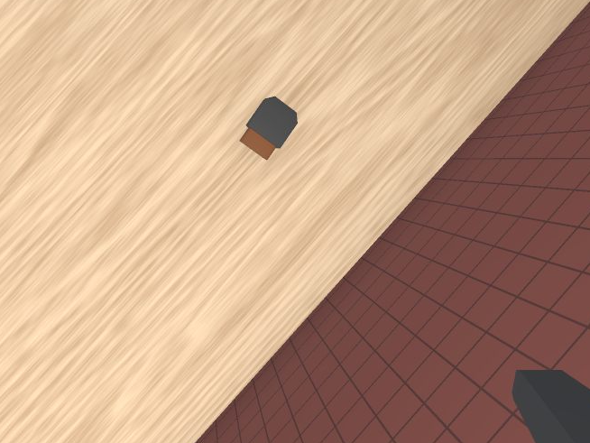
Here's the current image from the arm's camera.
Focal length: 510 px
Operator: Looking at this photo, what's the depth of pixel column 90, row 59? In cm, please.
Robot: 34.4cm
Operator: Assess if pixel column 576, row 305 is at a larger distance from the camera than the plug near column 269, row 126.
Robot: No
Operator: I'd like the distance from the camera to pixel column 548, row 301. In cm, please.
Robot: 21.1cm
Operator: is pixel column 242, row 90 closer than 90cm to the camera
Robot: Yes
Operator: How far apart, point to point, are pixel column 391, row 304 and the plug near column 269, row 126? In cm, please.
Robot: 15.0cm
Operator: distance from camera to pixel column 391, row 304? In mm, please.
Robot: 309mm
